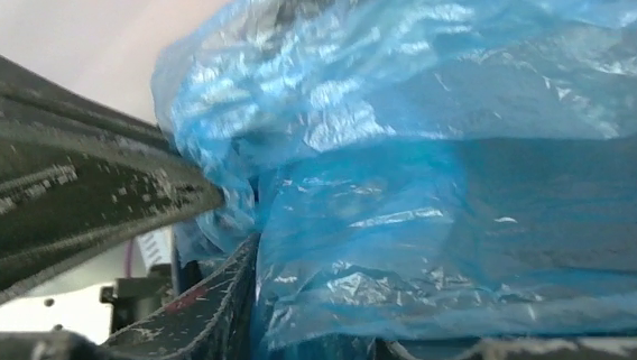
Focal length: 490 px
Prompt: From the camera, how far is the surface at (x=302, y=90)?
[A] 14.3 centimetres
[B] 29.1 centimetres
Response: A

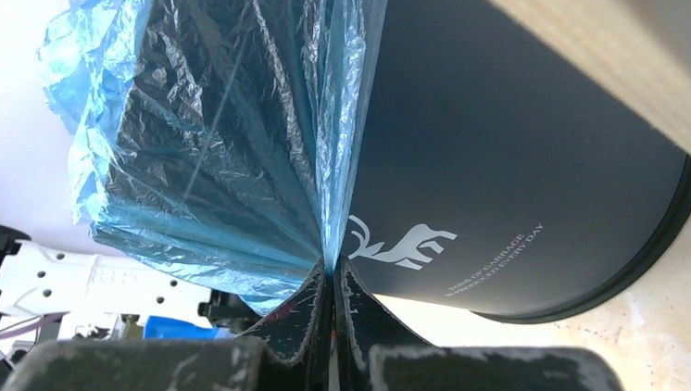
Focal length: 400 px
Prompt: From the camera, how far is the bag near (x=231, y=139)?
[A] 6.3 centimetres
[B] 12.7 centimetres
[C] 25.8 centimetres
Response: B

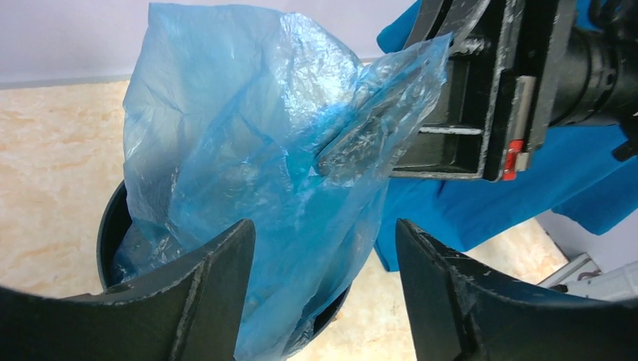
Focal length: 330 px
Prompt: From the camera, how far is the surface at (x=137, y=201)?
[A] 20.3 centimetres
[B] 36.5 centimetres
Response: A

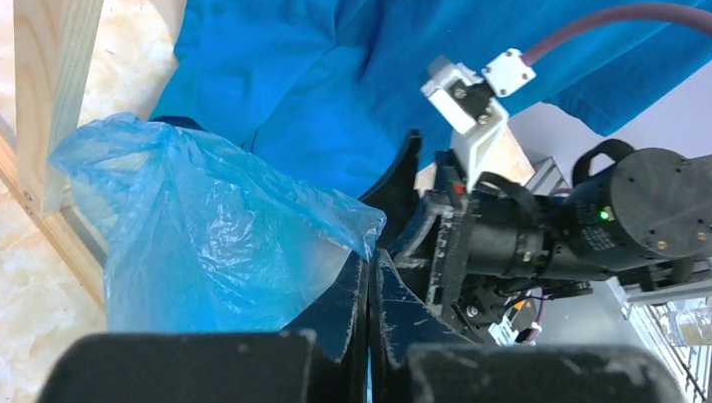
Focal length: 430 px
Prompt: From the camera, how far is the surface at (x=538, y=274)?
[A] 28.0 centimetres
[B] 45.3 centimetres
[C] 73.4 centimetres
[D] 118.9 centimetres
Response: A

